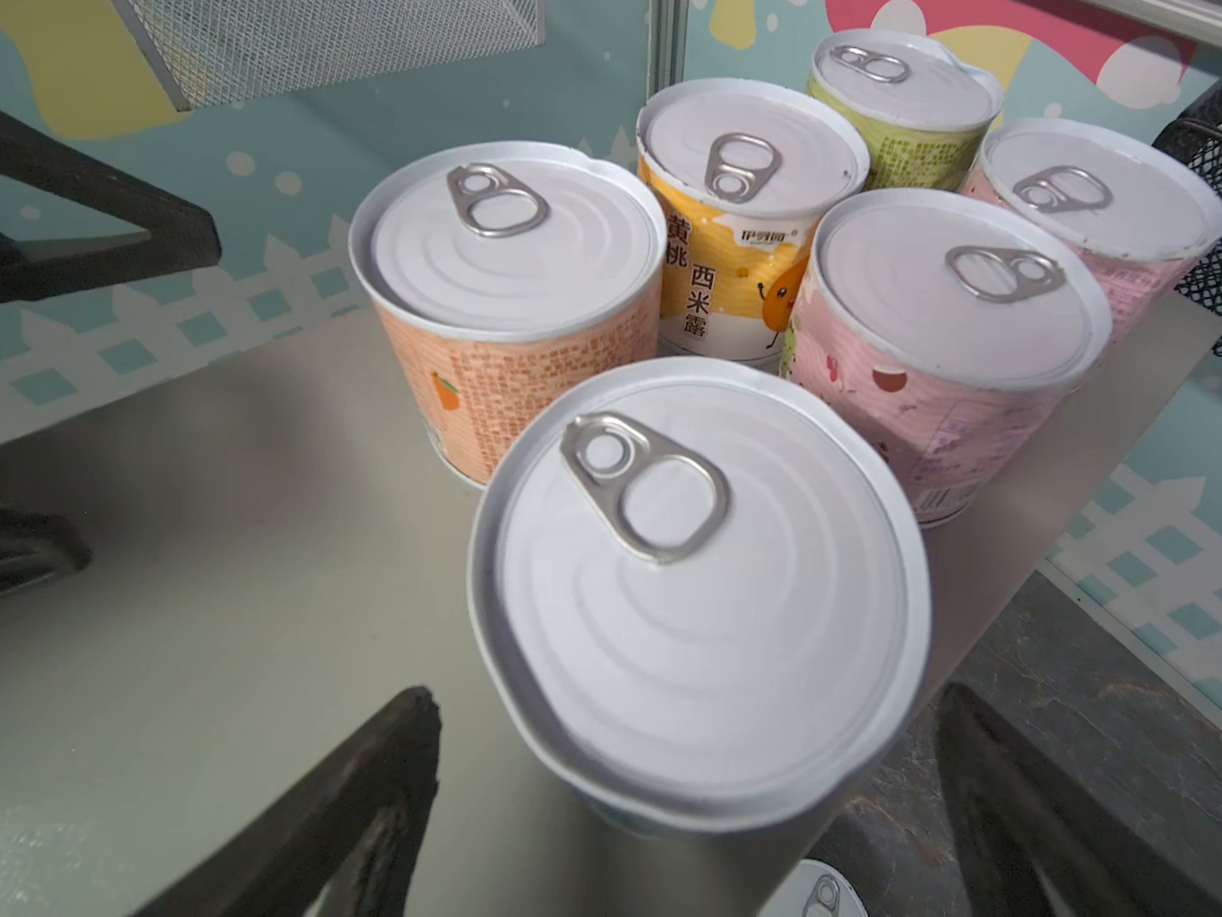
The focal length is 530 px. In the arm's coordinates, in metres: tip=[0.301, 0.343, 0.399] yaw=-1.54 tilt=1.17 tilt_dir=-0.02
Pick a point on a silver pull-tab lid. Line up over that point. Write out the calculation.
Silver pull-tab lid: pixel (648, 446)
Spot straight below the gripper: (679, 723)
Offset right in the picture ≈ -0.009 m
Offset up in the picture ≈ 0.040 m
Picture right, in the arm's axes = (cos(yaw), sin(yaw)) = (cos(-1.54), sin(-1.54)) = (0.031, -1.000)
Picture up, in the arm's axes = (-sin(yaw), cos(yaw)) = (1.000, 0.031)
Move = offset right × picture right + offset up × picture up = -0.009 × (0.031, -1.000) + 0.040 × (1.000, 0.031) = (0.040, 0.010) m
Target = tip + move = (0.301, 0.343) + (0.040, 0.010) = (0.341, 0.353) m
Length of the move = √(0.040² + 0.010²) = 0.041 m
Lined up already (within 0.02 m)? 0.041 ≥ 0.02, so no
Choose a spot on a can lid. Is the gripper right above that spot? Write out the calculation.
Can lid: pixel (955, 284)
Spot straight below the gripper: (679, 723)
Offset right in the picture ≈ 0.070 m
Offset up in the picture ≈ 0.093 m
Picture right, in the arm's axes = (cos(yaw), sin(yaw)) = (cos(-1.54), sin(-1.54)) = (0.031, -1.000)
Picture up, in the arm's axes = (-sin(yaw), cos(yaw)) = (1.000, 0.031)
Move = offset right × picture right + offset up × picture up = 0.070 × (0.031, -1.000) + 0.093 × (1.000, 0.031) = (0.095, -0.067) m
Target = tip + move = (0.301, 0.343) + (0.095, -0.067) = (0.396, 0.276) m
Length of the move = √(0.095² + (-0.067)²) = 0.116 m
Lined up (within 0.02 m)? 0.116 ≥ 0.02, so no
